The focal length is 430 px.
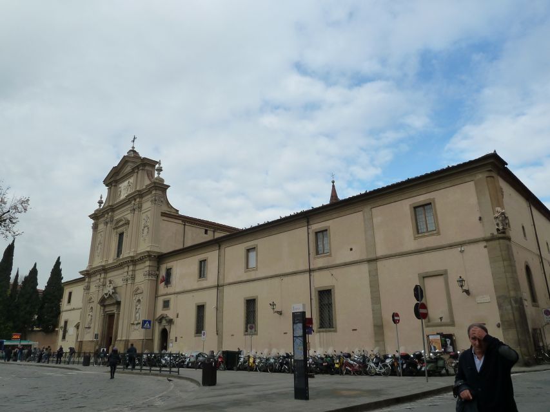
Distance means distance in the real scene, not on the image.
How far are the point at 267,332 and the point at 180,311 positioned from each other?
10.1 meters

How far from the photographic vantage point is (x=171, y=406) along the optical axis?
31.2 ft

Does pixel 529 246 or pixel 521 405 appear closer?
pixel 521 405

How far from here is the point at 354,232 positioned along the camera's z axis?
74.8ft

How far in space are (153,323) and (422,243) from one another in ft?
79.3

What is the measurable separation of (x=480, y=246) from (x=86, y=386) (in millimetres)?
16381

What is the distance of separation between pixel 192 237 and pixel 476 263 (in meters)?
28.0

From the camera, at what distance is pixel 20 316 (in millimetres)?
59812

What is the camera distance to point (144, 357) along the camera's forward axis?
96.7ft

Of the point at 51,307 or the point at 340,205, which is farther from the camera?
the point at 51,307

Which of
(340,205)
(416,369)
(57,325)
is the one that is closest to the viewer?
(416,369)

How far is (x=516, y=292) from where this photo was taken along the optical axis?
55.1ft

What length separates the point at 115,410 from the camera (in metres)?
9.56

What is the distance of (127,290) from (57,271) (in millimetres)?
35698

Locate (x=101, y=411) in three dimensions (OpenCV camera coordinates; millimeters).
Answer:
(-3824, 4528, 9477)

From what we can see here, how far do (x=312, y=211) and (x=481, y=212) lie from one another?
30.4 ft

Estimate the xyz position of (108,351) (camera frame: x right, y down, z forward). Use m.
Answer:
(-14.71, 12.91, 38.00)

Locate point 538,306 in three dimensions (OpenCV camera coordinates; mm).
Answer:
(11715, 4465, 19141)

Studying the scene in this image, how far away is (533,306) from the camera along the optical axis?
18.5m

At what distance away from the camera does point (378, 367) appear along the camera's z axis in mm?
17656

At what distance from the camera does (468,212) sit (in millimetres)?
18672

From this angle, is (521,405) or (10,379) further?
(10,379)

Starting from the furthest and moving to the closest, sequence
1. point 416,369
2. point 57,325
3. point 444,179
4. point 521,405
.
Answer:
1. point 57,325
2. point 444,179
3. point 416,369
4. point 521,405
